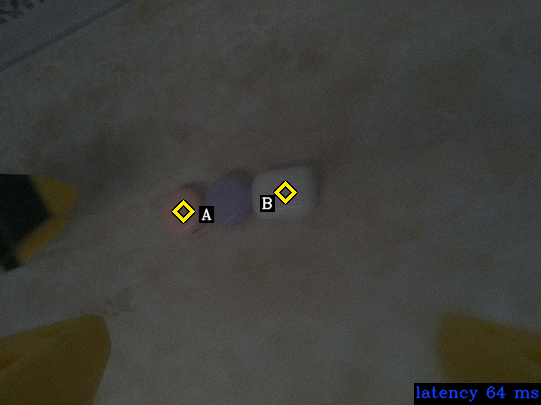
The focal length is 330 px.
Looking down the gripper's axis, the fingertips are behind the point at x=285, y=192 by 19.7 cm.
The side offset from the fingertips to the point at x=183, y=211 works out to 8.4 cm to the left.
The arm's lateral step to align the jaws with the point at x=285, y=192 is 1.3 cm to the right.
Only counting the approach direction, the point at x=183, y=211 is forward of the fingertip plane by 22.0 cm.
